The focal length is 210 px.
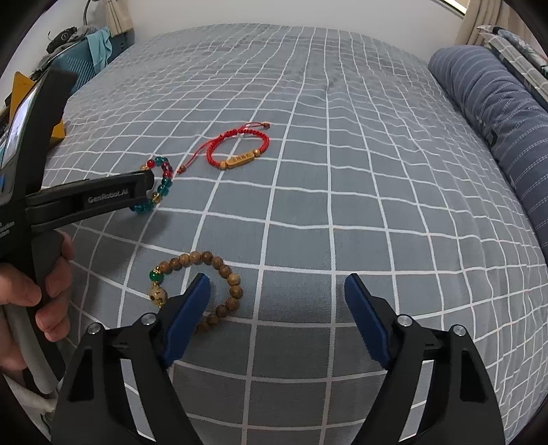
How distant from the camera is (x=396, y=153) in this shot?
232 mm

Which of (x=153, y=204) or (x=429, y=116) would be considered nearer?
(x=153, y=204)

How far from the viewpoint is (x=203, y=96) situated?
29.3 centimetres

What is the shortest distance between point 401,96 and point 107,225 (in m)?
0.592

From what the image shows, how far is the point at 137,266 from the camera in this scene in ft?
0.423

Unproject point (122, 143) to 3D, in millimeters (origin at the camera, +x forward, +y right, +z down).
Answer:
(215, -214, -109)

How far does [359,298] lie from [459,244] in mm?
165

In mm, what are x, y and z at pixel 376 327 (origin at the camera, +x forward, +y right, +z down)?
(69, 38, 41)

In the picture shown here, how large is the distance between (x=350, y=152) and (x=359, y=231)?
0.106m

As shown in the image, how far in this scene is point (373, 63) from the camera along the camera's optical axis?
0.498 meters

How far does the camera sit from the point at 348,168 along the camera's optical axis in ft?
0.661

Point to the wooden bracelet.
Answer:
(224,271)

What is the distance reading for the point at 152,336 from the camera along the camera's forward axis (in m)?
0.060

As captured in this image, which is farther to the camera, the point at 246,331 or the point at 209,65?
the point at 209,65

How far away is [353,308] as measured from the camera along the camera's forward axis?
0.099 metres

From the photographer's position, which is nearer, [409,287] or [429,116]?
[409,287]

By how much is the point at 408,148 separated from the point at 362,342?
259mm

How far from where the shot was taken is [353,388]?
98 millimetres
